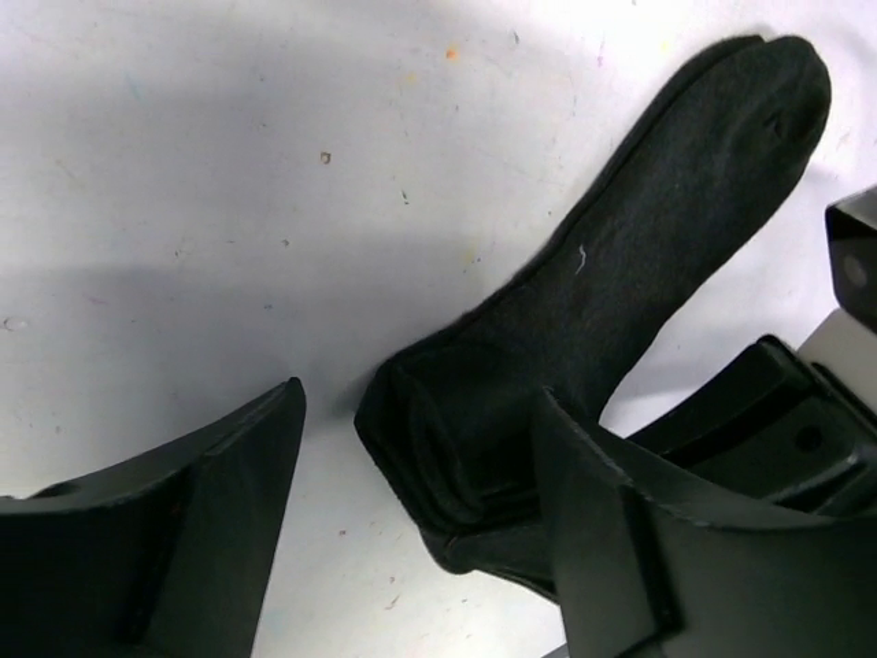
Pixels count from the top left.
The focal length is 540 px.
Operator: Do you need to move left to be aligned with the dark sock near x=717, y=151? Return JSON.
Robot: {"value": false}
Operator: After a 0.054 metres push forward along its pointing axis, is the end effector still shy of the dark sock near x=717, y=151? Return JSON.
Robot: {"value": true}
